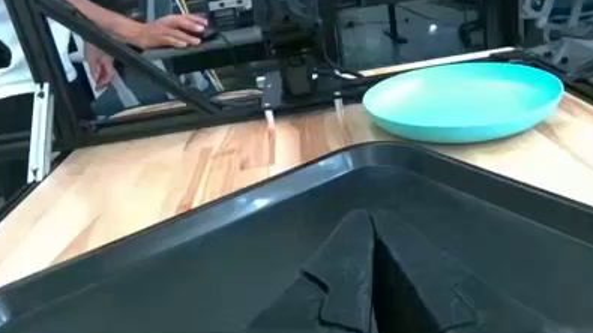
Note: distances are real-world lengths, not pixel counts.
<question>How far from the spot at pixel (374,117) is the spot at pixel (592,168)? A rough figure will do.</question>
<answer>10 inches</answer>
<question>How far from the spot at pixel (325,315) is the spot at pixel (287,134)? A rough figure will do.</question>
<answer>25 inches</answer>
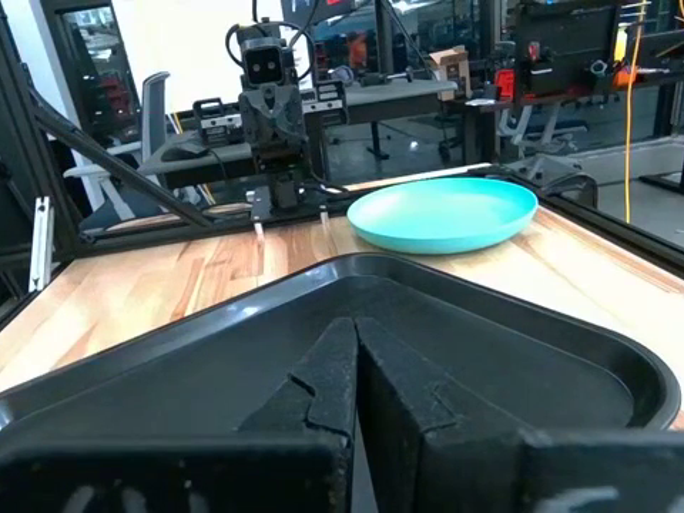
<question>How far from the spot at pixel (164,396) is the spot at pixel (542,351)? A rough figure will do.</question>
<answer>12 inches</answer>
<question>How far from the spot at pixel (185,278) is the spot at pixel (30,425)? A rough figure will do.</question>
<answer>11 inches</answer>
